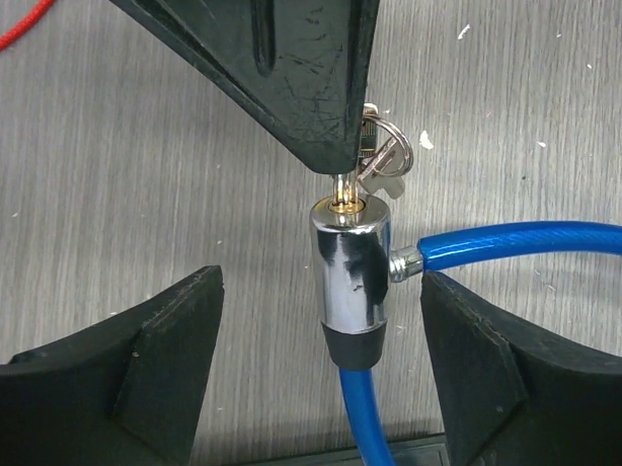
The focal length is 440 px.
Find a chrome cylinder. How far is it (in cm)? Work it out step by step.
Position in the image: (351, 237)
Edges: (313, 264), (388, 264)
Apparent size = 388 - 313 = 75 px
Real size ≈ 2.2 cm
Distance from the camera = focal length × real size / apparent size = 440 × 2.2 / 75 = 12.9 cm
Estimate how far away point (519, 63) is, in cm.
24.1
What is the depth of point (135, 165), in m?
0.263
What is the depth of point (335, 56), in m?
0.101
